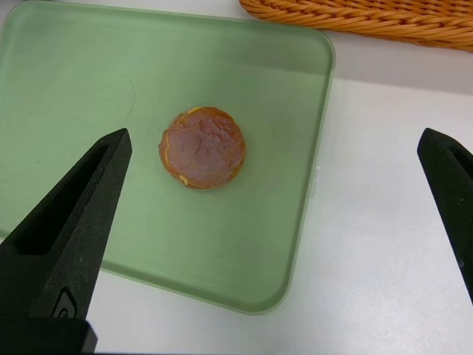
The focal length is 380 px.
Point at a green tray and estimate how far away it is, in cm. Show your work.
Location: (100, 70)
Edges: (113, 272), (170, 13)
Apparent span = √((170 − 113)² + (272 − 13)²) = 265 px
Actual span ≈ 27.5 cm
Depth = focal length × actual span / apparent span = 380 × 27.5 / 265 = 39.4 cm
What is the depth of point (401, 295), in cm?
31.3
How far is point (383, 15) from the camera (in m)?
0.265
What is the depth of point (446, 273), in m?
0.309
